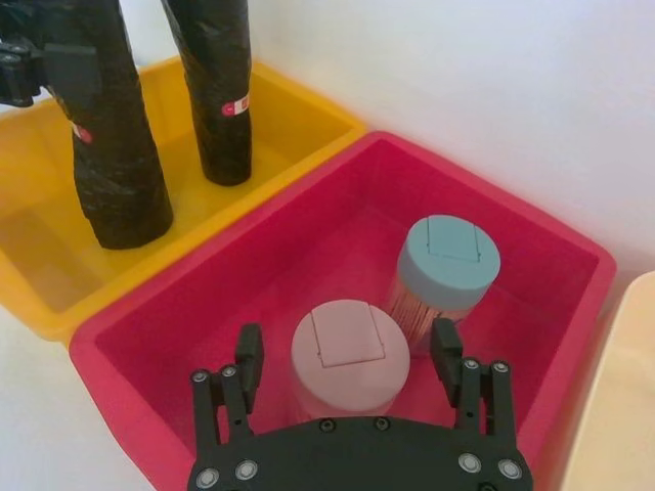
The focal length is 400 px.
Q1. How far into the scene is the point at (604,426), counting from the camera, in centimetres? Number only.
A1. 23.5

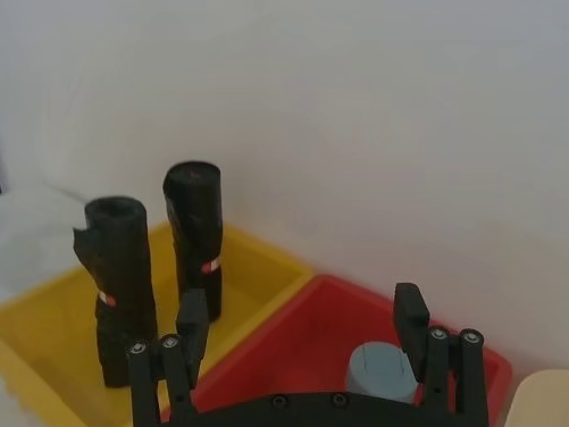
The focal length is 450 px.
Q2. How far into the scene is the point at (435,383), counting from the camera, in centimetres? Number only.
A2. 13.3

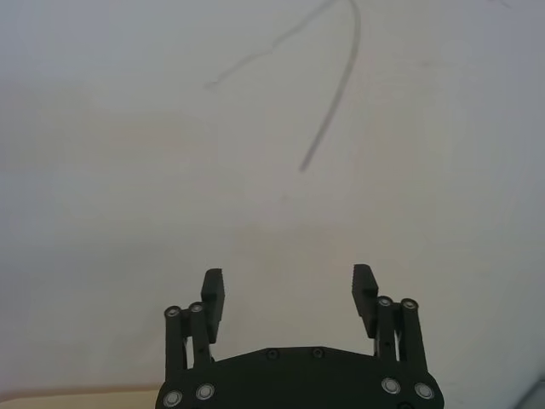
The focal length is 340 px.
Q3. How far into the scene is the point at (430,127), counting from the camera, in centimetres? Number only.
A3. 20.6

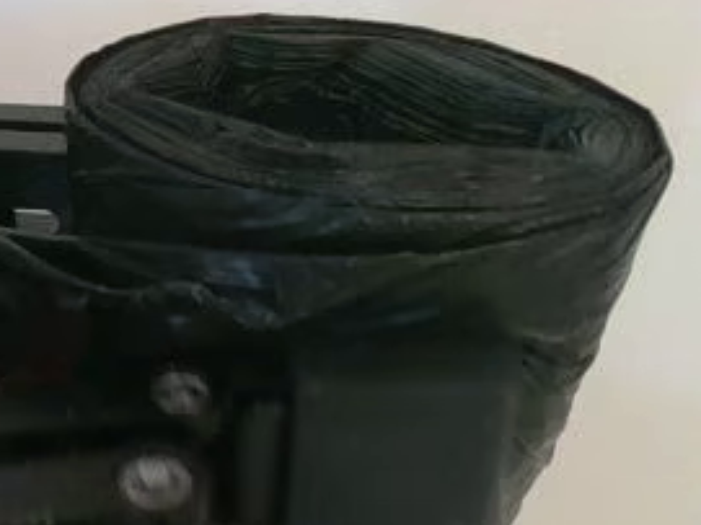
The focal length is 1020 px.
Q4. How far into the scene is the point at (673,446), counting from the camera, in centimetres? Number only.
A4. 26.2

